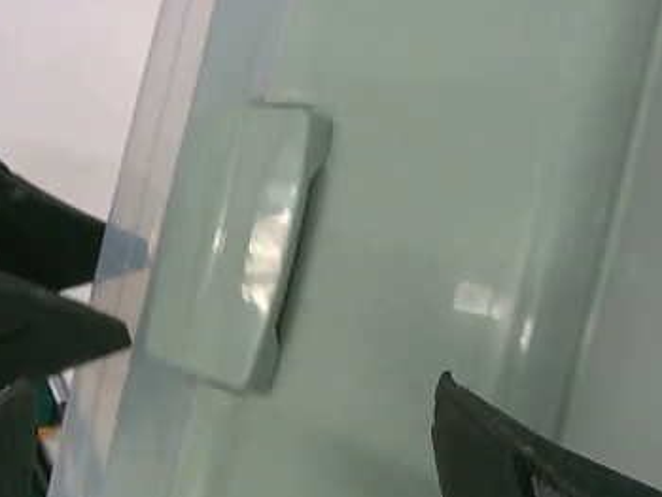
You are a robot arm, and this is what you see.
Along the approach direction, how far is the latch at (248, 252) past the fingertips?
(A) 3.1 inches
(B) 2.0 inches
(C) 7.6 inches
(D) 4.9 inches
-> A
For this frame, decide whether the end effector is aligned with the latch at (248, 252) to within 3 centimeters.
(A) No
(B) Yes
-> A
